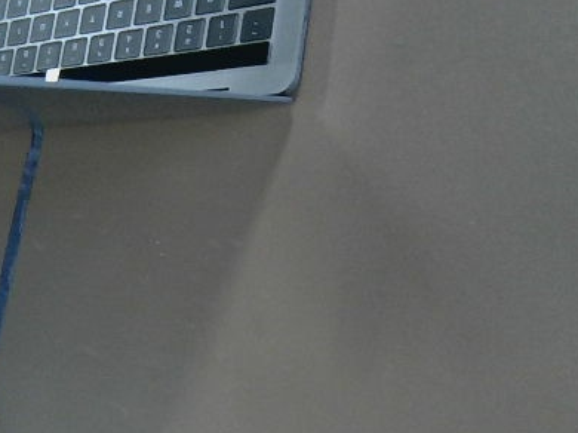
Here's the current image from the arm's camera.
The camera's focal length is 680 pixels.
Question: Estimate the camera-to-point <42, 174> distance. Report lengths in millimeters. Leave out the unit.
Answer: 378

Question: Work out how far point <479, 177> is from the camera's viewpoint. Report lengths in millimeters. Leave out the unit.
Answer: 278

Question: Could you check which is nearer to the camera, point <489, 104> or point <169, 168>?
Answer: point <489, 104>

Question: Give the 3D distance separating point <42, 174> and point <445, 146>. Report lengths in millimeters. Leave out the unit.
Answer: 221

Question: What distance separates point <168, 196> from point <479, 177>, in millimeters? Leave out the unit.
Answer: 146

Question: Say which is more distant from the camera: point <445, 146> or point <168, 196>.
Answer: point <168, 196>

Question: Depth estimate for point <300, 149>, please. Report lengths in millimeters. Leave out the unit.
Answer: 314

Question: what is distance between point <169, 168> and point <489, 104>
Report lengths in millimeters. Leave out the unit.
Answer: 151

